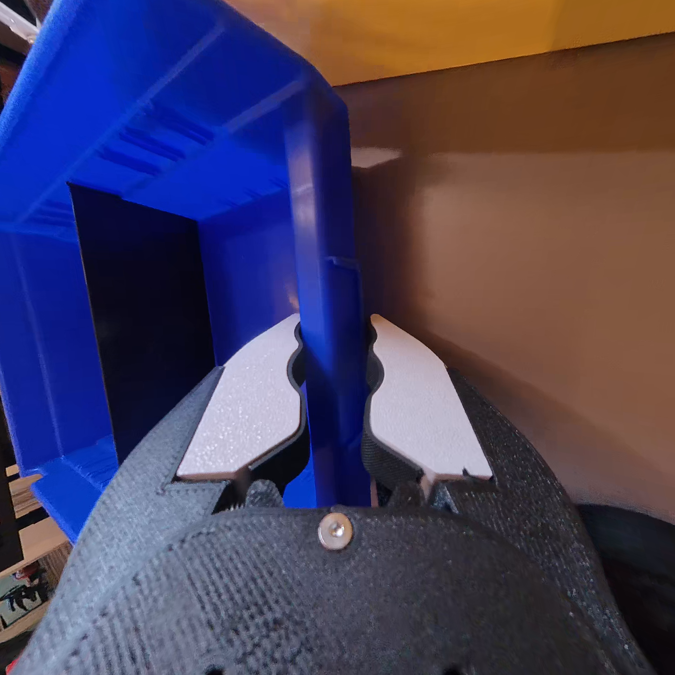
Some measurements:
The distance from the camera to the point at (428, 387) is nine centimetres.
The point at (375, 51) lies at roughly twelve centimetres from the camera.
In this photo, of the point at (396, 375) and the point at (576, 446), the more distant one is the point at (576, 446).
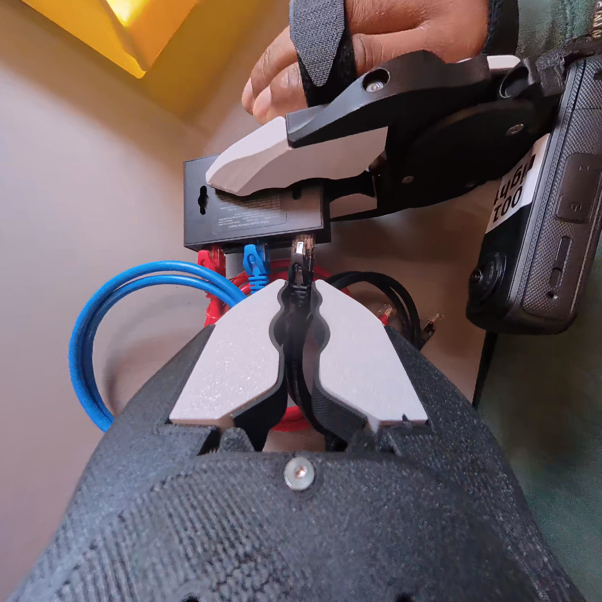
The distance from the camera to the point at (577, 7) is fourteen centimetres.
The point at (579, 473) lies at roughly seventeen centimetres from the camera.
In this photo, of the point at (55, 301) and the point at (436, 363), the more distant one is the point at (436, 363).
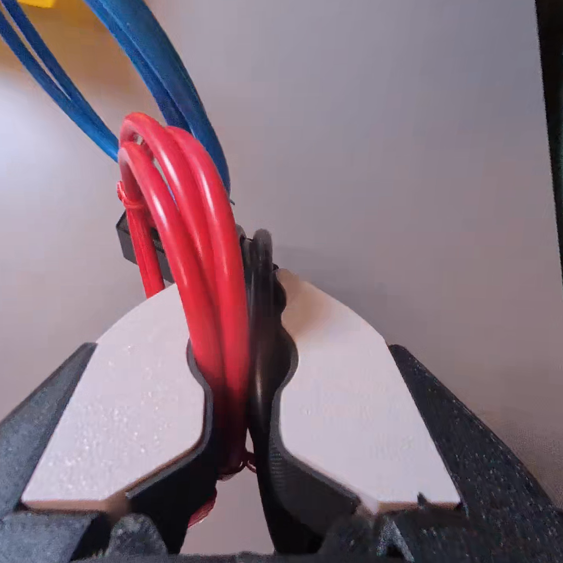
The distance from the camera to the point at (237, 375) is nine centimetres.
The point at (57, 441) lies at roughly seven centimetres from the camera.
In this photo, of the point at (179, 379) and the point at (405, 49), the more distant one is the point at (405, 49).
